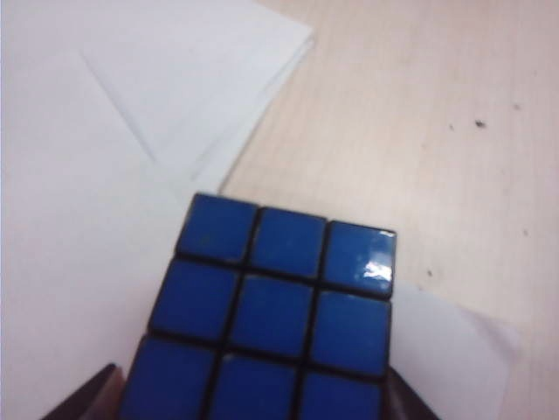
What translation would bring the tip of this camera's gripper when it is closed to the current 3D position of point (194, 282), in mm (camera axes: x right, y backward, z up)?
(-13, -2, 21)

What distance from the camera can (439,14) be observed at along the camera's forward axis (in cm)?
22.8

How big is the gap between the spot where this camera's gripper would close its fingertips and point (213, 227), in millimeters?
36

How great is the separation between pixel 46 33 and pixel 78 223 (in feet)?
0.381

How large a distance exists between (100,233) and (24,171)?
4.8 centimetres

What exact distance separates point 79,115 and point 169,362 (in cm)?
14.5

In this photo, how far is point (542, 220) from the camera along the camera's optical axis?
174 mm

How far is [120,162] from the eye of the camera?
177mm

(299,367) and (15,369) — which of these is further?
(15,369)

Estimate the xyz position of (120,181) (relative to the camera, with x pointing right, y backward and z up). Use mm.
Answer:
(-72, -173, 13)

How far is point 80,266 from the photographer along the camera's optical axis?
0.514 feet

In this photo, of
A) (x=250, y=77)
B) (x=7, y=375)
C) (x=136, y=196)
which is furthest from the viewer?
(x=250, y=77)

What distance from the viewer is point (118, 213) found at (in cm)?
16.7

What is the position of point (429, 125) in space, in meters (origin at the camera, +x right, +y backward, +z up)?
(0.069, -0.194, 0.042)

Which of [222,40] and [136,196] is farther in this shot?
[222,40]

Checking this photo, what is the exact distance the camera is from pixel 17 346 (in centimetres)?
14.3

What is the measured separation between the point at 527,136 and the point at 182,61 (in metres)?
0.176

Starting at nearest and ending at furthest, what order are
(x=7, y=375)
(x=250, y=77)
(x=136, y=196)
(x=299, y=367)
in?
(x=299, y=367)
(x=7, y=375)
(x=136, y=196)
(x=250, y=77)

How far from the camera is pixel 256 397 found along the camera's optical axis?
0.285 ft

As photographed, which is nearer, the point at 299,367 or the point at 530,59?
the point at 299,367

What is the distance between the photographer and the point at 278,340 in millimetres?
92

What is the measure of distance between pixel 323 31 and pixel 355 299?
17.1 cm

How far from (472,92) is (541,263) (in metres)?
0.092

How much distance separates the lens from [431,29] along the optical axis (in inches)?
8.75

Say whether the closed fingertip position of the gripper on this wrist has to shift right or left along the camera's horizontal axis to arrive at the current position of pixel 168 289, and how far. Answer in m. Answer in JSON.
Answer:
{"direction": "left", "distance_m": 0.019}

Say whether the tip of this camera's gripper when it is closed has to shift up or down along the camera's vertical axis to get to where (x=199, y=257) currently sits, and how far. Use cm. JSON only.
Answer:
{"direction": "up", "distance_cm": 2.6}

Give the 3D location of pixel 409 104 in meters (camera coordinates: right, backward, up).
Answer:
(0.061, -0.199, 0.053)
